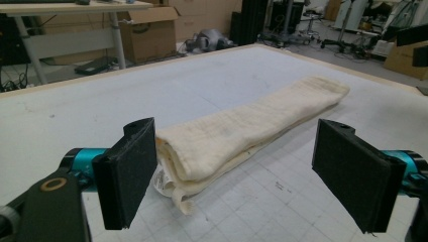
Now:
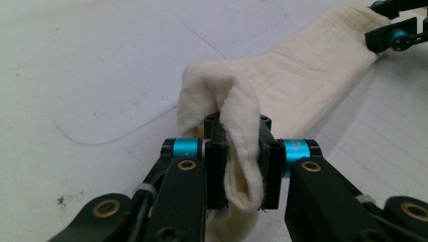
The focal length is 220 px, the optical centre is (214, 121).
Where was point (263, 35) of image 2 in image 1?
[251, 97]
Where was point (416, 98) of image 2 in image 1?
[364, 130]
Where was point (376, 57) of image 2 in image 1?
[332, 106]
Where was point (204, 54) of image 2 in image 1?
[208, 108]
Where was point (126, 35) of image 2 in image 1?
[159, 100]
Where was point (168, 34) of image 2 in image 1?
[185, 98]
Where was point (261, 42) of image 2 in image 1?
[249, 101]
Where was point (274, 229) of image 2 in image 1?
[246, 198]
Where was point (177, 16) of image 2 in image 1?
[192, 88]
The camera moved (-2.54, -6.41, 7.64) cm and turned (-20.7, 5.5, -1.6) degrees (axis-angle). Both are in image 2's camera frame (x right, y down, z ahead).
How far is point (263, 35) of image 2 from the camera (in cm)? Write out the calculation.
Match in image 1: (251, 97)
Lens distortion: small
Without the rotation = (251, 97) rotated by (20.7, -5.5, 1.6) degrees = (234, 11)
Shift in x = 234 - 263 = -29 px
Pixels from centre = 234 - 214 = 20 px
Depth = (focal length * move right - pixels from centre * move ahead) / shift = (220 * (-2.54) - 20 * 7.64) / (-29) = (-558.8 - 152.8) / (-29) = -711.6 / (-29) = 24.5 cm
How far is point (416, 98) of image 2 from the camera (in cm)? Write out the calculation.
Match in image 1: (364, 130)
Lens distortion: small
Without the rotation = (364, 130) rotated by (20.7, -5.5, 1.6) degrees = (342, 54)
Shift in x = 342 - 416 = -74 px
Pixels from centre = 342 - 214 = 128 px
Depth = (focal length * move right - pixels from centre * move ahead) / shift = (220 * (-2.54) - 128 * 7.64) / (-74) = (-558.8 - 977.92) / (-74) = -1536.72 / (-74) = 20.8 cm
